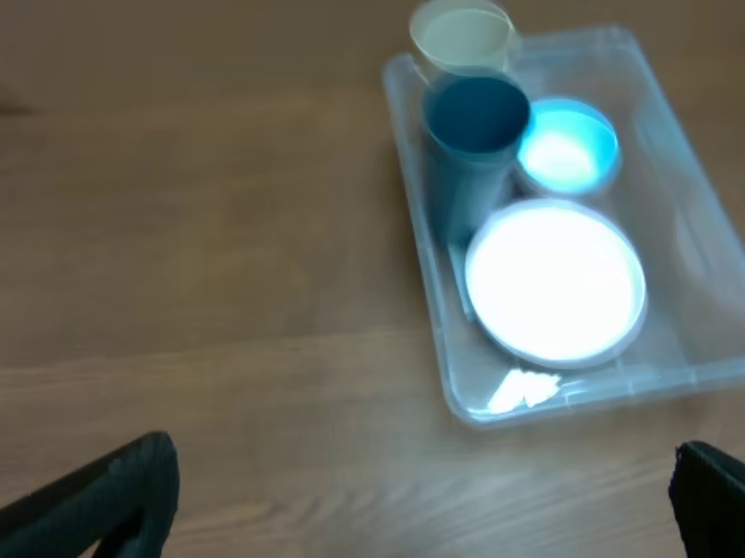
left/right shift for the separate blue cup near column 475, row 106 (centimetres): right 4.0
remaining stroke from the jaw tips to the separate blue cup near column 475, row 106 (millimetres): 400
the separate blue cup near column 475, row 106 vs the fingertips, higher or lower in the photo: higher
